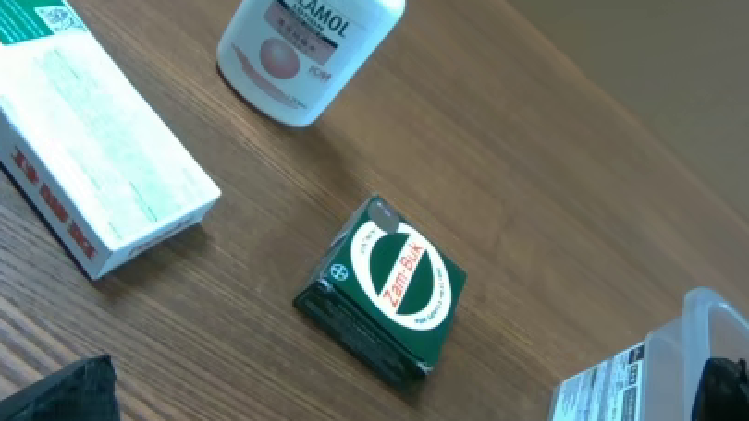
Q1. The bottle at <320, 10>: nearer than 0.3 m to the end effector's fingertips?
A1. yes

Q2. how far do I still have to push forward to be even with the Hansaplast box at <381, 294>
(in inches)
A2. That'd be 5.3 in.

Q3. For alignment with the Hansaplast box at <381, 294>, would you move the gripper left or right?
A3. Pretty sure it's left.

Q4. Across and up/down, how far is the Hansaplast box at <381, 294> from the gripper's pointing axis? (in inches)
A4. Go 0.4 in left and 3.3 in down.

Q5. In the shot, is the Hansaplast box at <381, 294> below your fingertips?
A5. No.

